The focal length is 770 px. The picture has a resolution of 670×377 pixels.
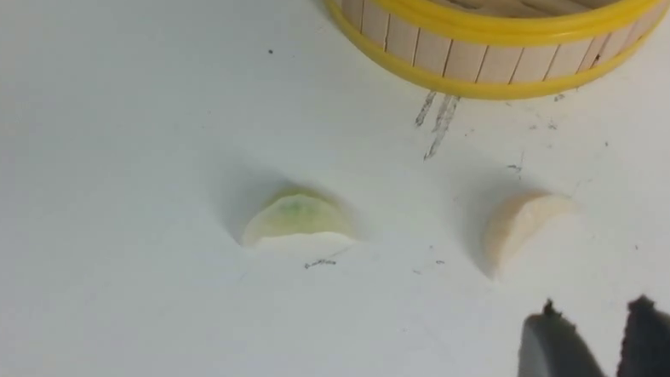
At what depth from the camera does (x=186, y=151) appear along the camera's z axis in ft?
1.45

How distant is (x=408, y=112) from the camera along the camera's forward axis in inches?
17.80

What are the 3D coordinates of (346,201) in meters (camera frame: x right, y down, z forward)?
(0.007, 0.007, 0.429)

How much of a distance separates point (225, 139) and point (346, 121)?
7.2 centimetres

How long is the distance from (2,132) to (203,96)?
12.0cm

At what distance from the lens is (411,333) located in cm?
39.8

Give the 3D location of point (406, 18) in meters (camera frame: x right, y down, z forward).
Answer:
(0.038, -0.090, 0.412)

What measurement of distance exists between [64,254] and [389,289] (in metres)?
0.18

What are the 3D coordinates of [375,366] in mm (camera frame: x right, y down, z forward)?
(20, 90, 391)

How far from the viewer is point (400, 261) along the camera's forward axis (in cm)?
41.4

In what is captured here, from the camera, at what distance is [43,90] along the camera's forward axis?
0.46m

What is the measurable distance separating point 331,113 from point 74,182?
15.3 cm

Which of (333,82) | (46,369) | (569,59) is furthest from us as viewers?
(333,82)

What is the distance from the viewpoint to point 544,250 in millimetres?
417

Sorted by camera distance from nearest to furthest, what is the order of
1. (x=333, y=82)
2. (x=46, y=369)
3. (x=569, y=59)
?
(x=46, y=369) < (x=569, y=59) < (x=333, y=82)

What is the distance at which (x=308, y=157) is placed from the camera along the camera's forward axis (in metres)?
0.44

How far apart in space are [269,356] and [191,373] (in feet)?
0.13

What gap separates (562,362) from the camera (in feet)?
0.32

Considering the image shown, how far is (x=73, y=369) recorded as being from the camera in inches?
15.38

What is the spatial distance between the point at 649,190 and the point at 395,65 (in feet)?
0.51

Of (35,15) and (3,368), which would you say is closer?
(3,368)

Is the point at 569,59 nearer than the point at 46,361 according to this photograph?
No

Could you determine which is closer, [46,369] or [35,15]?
[46,369]
